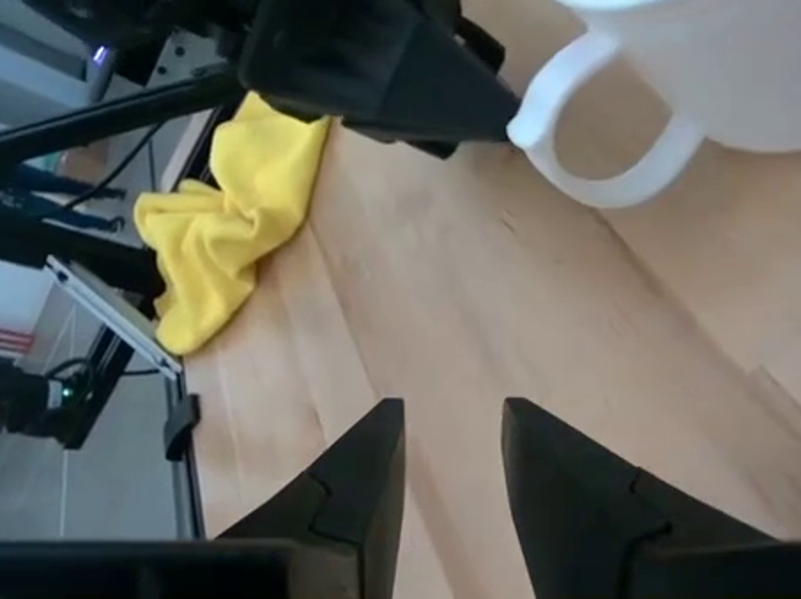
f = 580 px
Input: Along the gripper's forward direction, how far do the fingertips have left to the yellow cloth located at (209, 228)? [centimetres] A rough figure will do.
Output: 29
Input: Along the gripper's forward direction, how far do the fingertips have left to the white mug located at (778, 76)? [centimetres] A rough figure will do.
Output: 5
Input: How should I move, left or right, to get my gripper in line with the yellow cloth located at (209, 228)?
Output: left
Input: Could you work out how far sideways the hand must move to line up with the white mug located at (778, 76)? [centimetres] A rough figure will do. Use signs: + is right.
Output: +8
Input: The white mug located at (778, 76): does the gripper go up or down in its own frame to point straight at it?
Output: up
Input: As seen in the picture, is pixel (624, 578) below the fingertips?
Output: yes
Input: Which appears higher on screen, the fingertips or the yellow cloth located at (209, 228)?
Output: the yellow cloth located at (209, 228)
